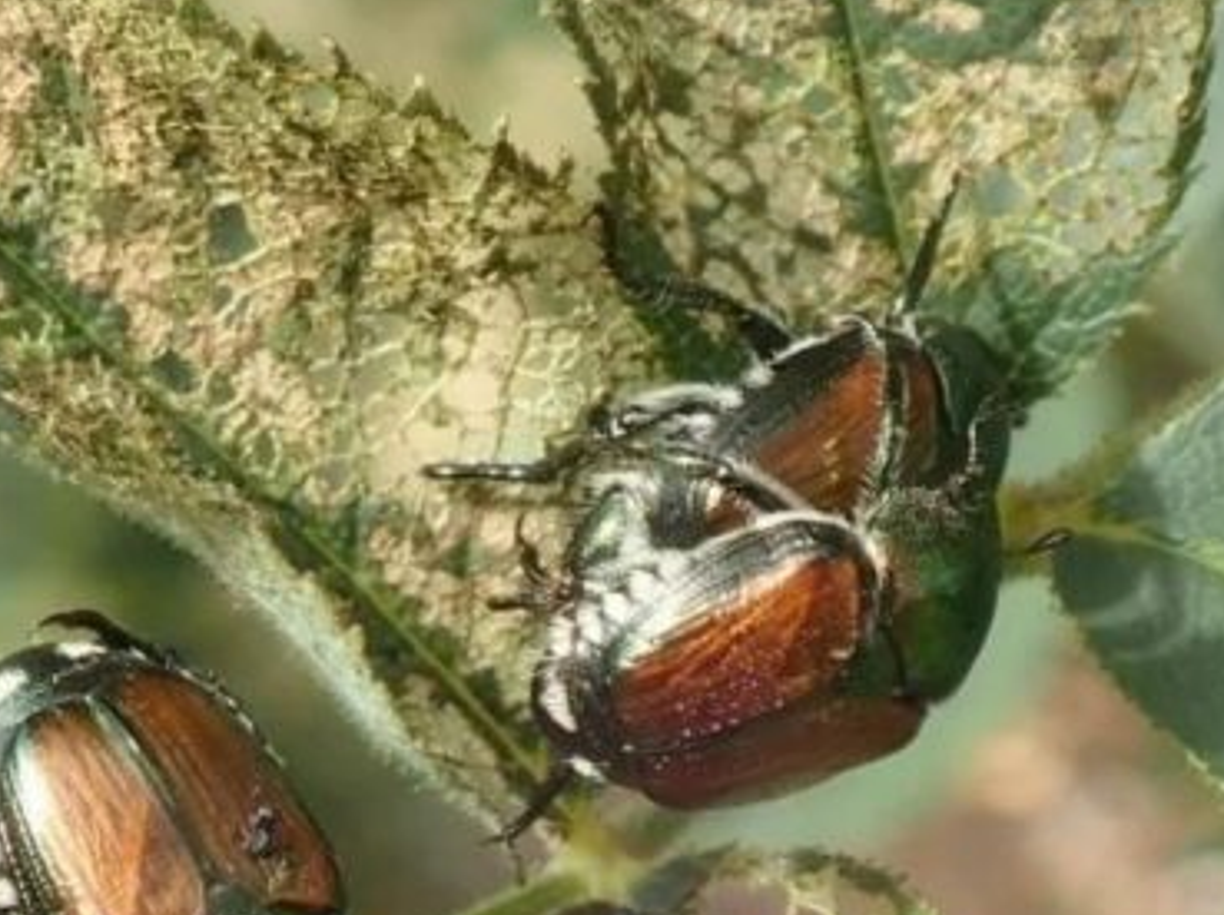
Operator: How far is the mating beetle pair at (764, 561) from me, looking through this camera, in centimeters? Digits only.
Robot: 9.0
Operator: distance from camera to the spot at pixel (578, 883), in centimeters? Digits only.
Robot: 8.5
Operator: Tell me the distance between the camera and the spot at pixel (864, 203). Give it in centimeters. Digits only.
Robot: 8.3
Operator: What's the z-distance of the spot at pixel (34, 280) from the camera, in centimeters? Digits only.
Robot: 8.1
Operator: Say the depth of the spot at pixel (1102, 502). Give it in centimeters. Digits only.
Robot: 8.4
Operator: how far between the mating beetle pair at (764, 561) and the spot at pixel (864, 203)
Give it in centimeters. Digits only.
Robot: 0.9
